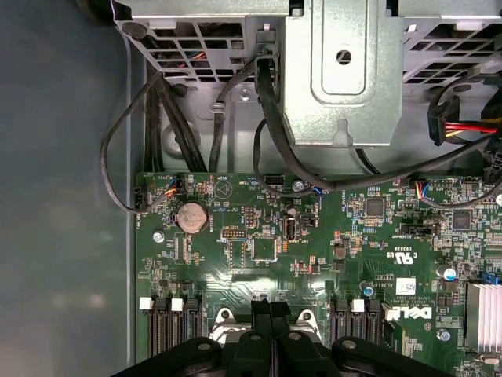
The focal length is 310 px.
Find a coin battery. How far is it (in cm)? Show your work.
Position in the image: (192, 217)
Opposite edges: (180, 205), (203, 228)
Size in pixels = √((203 - 180)² + (228 - 205)²) = 33 px
Actual size ≈ 2.1 cm
Distance = focal length · actual size / size in pixels = 310 · 2.1 / 33 = 19.7 cm
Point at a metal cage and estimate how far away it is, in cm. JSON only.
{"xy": [337, 71], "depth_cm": 12.5}
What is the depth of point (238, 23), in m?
0.137
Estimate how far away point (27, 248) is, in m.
0.118
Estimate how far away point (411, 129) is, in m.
0.219
